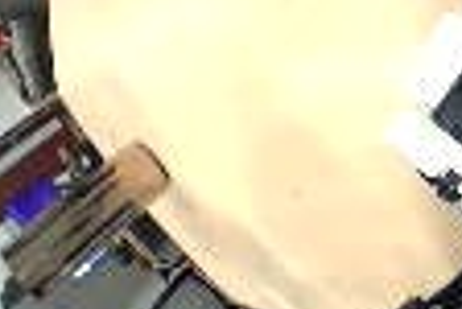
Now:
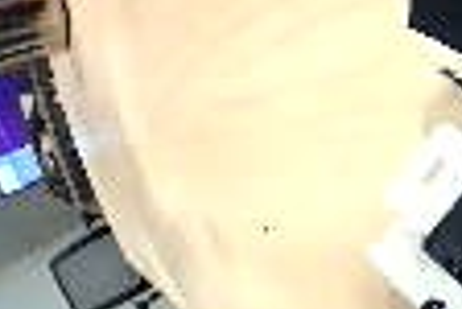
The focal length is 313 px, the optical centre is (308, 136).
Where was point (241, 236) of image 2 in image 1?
[363, 281]
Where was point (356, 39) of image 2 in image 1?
[404, 235]
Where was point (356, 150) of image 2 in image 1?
[410, 258]
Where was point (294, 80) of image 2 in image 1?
[384, 241]
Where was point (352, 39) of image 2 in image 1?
[403, 235]
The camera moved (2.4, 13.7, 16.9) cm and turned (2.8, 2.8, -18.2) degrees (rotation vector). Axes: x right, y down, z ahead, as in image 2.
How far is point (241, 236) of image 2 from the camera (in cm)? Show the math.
Same point in image 1: (363, 281)
Lens distortion: too large to triangulate
Depth by eye ≈ 15.6 cm
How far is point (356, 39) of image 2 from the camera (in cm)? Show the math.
Same point in image 1: (404, 235)
Lens distortion: too large to triangulate
Depth by eye ≈ 7.5 cm
